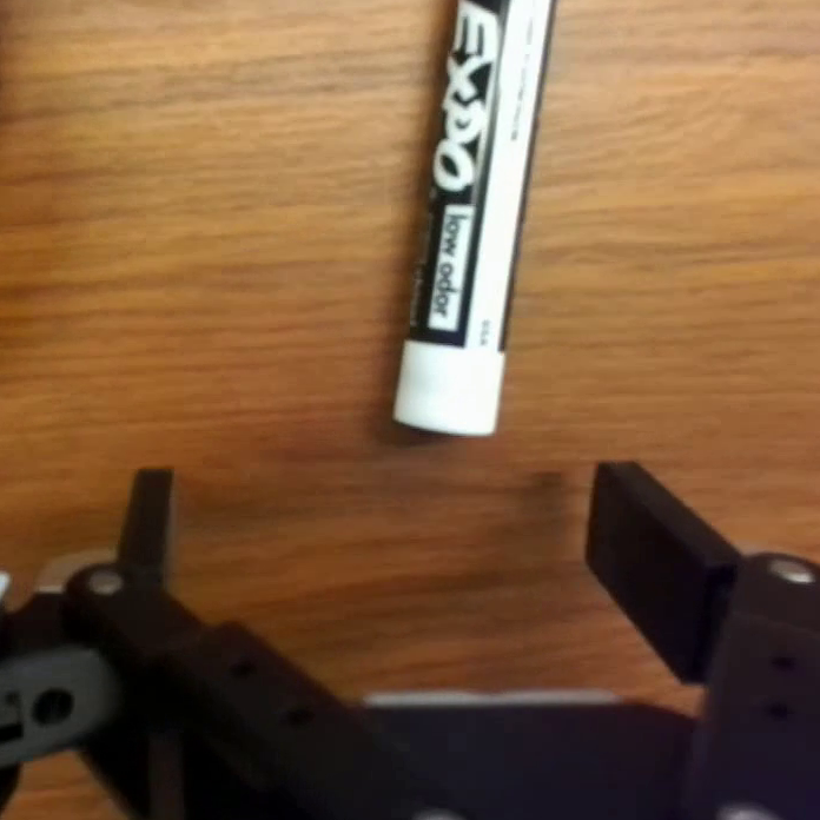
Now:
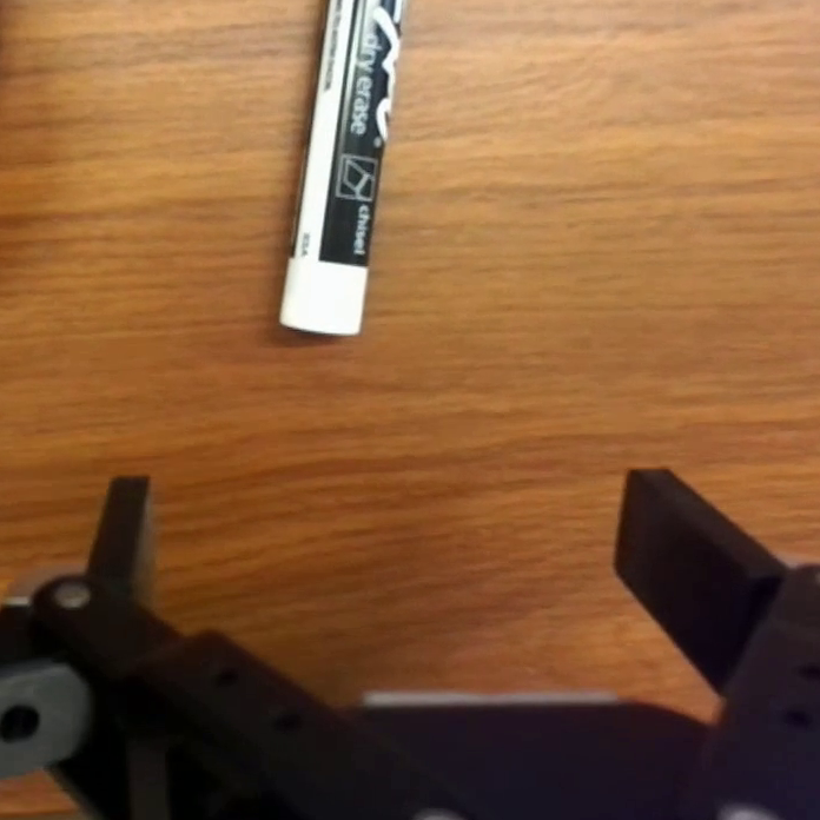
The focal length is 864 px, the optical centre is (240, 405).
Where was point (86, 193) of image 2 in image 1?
[104, 259]
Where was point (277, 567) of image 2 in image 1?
hidden
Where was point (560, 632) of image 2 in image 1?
hidden
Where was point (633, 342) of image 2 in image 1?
[770, 431]
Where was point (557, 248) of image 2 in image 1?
[677, 318]
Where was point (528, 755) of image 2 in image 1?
on the gripper
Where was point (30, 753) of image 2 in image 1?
on the gripper
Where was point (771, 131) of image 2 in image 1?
out of view
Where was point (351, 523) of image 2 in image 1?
[426, 653]
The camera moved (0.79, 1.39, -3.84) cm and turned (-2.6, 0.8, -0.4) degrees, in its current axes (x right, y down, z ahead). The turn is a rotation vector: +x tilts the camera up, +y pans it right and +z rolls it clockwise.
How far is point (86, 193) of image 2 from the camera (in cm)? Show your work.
Match in image 1: (104, 259)
Lens distortion: small
With the camera's turn undone = (104, 259) rotated by (2.6, -0.8, 0.4) degrees = (92, 217)
Disparity in y = 217 − 193 = 24 px
Pixels from centre = 217 − 405 = -188 px
Depth = (focal length × move down − pixels from centre × move ahead) / disparity = (864 × 1.39 − (-188) × (-3.84)) / 24 = (1200.96 − 721.92) / 24 = 479.04 / 24 = 20.0 cm
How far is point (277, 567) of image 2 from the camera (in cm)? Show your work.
Match in image 1: hidden, so can't triangulate
Depth ≈ 23.0 cm
